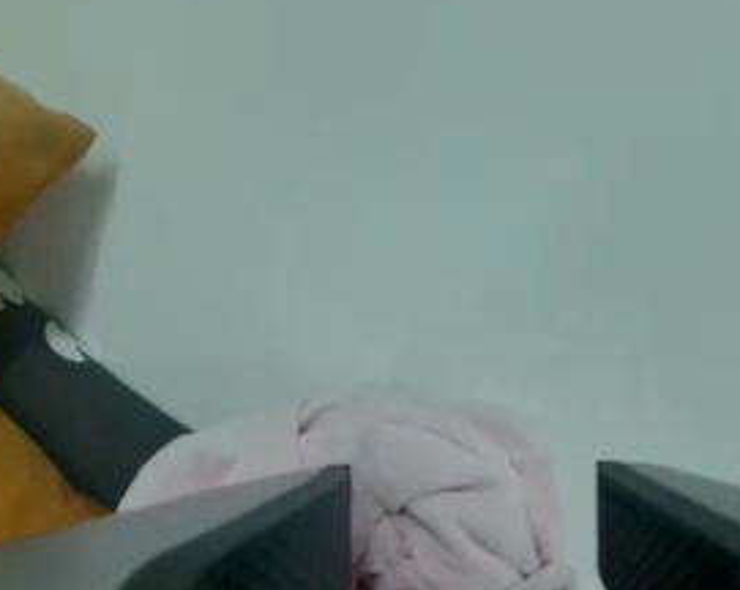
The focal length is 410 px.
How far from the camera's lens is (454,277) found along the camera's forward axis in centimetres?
22.2

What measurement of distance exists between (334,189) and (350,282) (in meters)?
0.05

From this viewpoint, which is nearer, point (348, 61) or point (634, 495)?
point (634, 495)

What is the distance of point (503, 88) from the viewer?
0.19m

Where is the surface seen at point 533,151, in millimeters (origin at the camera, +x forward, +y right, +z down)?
(196, 84, -76)

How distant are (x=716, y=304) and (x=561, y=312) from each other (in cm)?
10.3

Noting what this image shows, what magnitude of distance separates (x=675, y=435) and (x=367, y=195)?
253mm

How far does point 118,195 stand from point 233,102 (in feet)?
0.32

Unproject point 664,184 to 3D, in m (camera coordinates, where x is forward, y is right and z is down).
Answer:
(0.183, 0.160, -0.062)

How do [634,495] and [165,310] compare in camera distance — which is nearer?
[634,495]

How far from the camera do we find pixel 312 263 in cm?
23.7

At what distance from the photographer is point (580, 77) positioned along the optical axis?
180mm

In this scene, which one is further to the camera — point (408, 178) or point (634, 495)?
point (408, 178)

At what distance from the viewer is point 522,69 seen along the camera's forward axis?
0.19 m

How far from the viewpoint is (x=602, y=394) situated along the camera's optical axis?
222mm

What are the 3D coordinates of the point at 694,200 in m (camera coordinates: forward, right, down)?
(0.181, 0.181, -0.053)

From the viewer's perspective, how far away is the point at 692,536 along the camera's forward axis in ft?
0.15

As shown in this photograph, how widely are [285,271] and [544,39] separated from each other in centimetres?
19.3

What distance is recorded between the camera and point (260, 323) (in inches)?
10.00

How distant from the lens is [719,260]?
18.5cm

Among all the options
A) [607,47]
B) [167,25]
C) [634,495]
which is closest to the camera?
[634,495]

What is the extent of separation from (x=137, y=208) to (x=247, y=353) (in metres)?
0.11

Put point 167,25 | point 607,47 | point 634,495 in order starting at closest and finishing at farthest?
point 634,495 < point 607,47 < point 167,25
